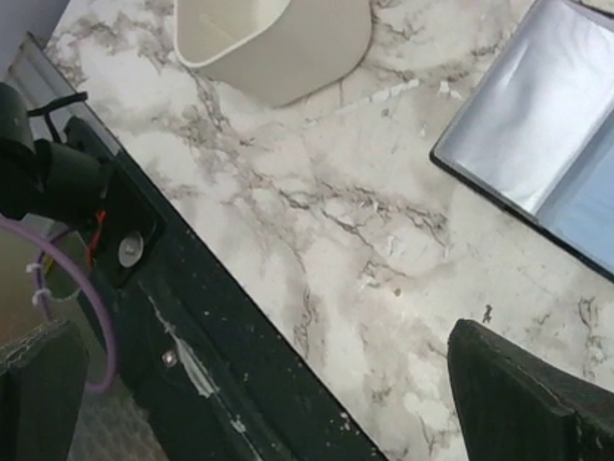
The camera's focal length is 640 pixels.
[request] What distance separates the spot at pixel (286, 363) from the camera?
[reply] About 39.1 centimetres
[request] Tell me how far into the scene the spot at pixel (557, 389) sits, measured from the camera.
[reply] About 9.8 centimetres
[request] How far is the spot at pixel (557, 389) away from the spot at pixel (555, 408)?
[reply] About 0.8 centimetres
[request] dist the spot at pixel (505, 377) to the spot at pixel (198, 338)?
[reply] About 35.5 centimetres
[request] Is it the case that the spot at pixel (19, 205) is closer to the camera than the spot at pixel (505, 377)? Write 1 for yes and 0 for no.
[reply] 0
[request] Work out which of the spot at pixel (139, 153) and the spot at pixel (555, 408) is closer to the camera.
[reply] The spot at pixel (555, 408)
